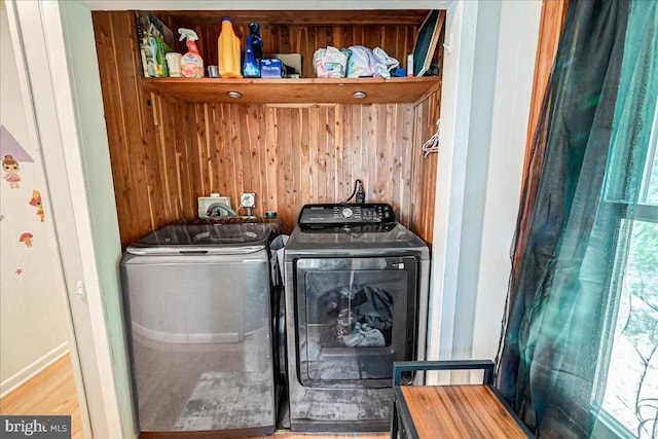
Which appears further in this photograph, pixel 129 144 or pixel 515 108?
pixel 129 144

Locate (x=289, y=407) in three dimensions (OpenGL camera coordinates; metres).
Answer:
(-0.22, -1.02, -1.45)

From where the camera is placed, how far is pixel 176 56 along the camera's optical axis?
4.77 ft

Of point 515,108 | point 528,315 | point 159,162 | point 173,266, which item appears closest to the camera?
point 528,315

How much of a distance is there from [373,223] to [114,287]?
1433 millimetres

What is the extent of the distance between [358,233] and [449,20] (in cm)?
106

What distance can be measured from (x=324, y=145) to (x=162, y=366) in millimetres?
1636

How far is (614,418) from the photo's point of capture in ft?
2.35

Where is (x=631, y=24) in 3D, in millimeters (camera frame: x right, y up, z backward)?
(717, 462, -630)

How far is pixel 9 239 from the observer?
1.68 m

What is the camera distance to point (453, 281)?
121 cm

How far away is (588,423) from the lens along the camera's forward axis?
727 millimetres

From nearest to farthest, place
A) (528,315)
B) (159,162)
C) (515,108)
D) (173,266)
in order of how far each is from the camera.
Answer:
(528,315) < (515,108) < (173,266) < (159,162)

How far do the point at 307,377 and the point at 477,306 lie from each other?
36.0 inches

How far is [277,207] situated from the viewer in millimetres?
2043

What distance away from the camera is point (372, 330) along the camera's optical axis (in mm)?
1384

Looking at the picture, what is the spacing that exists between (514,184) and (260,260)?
1132 millimetres

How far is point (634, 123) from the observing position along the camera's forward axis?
637 millimetres

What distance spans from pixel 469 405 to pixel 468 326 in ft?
1.27

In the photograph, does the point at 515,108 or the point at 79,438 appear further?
the point at 79,438

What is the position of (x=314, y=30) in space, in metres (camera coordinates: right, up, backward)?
(-0.10, 1.27, -1.79)

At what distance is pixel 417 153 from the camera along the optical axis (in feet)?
5.95

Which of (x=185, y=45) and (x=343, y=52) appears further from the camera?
(x=185, y=45)
